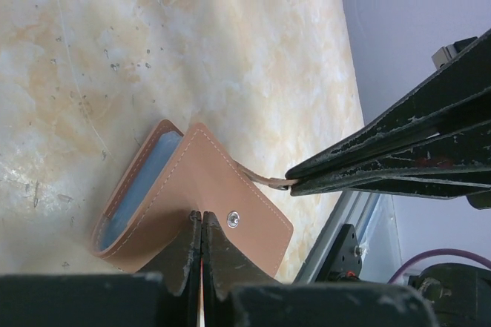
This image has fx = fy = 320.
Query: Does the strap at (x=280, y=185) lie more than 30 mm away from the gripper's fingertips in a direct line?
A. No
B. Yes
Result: B
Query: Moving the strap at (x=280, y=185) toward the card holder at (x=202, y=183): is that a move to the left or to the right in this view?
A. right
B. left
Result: B
